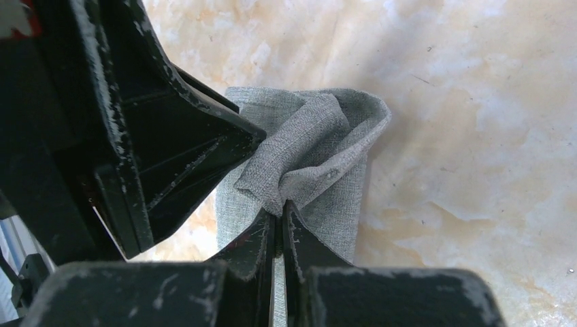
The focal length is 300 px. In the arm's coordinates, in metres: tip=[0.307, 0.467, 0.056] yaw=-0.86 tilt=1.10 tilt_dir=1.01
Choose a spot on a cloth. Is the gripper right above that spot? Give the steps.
Cloth: pixel (323, 125)
Where the gripper would land: (280, 206)
Offset right in the picture ≈ 0.022 m
Offset up in the picture ≈ 0.041 m
Picture right, in the arm's axes = (cos(yaw), sin(yaw)) = (cos(-0.86), sin(-0.86)) = (0.652, -0.758)
Picture up, in the arm's axes = (-sin(yaw), cos(yaw)) = (0.758, 0.652)
Move = offset right * picture right + offset up * picture up = 0.022 * (0.652, -0.758) + 0.041 * (0.758, 0.652) = (0.045, 0.010) m
Target = tip + move = (0.307, 0.467) + (0.045, 0.010) = (0.352, 0.477) m
Length of the move = sqrt(0.045^2 + 0.010^2) = 0.046 m
Lined up (within 0.02 m)? 0.046 >= 0.02, so no
